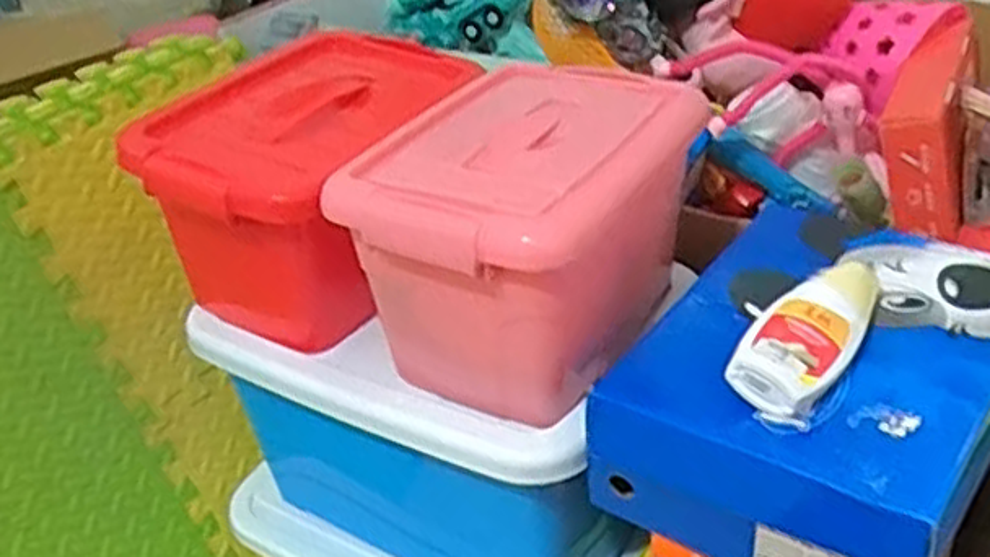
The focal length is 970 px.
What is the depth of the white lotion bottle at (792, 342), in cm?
60.1
